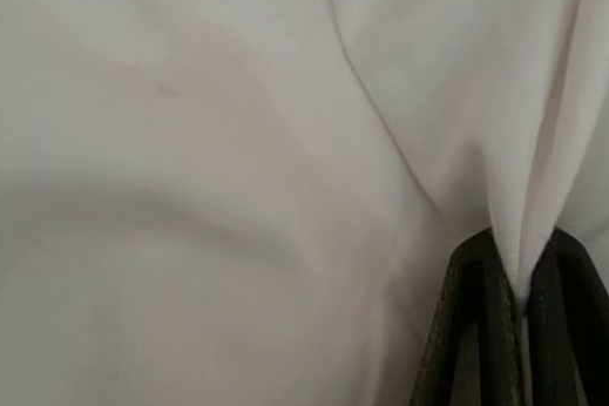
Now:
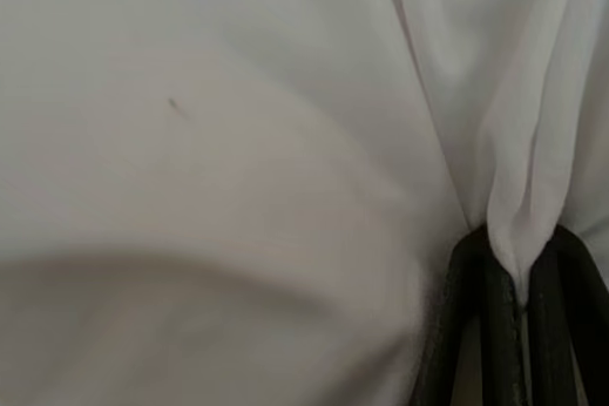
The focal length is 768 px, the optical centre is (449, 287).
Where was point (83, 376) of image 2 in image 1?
out of view
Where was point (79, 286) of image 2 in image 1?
out of view
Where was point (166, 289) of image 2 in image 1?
out of view
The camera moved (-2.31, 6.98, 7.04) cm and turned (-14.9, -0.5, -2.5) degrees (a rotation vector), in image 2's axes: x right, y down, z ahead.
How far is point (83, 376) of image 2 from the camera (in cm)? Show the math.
Match in image 1: out of view, so can't triangulate
Estimated depth ~ 13.5 cm
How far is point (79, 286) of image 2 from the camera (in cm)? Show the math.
Match in image 1: out of view, so can't triangulate
Estimated depth ~ 13.3 cm
